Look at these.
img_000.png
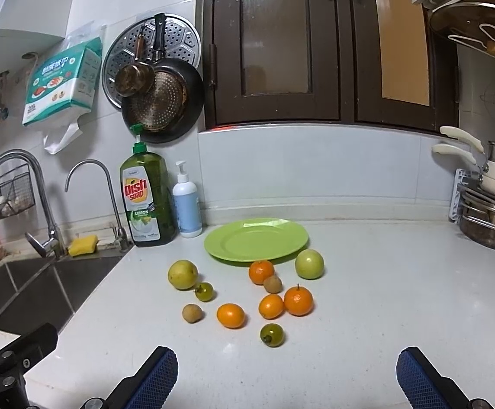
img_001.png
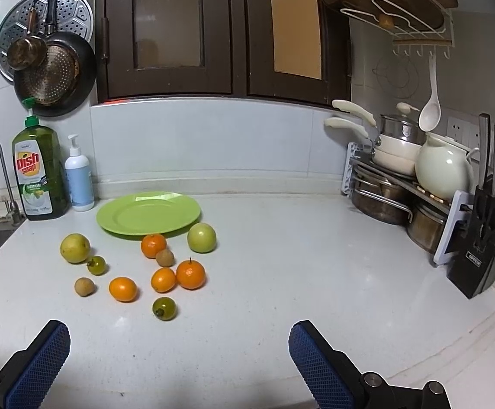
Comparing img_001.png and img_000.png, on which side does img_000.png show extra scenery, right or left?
Left.
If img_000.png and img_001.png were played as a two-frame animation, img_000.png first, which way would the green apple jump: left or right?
Left.
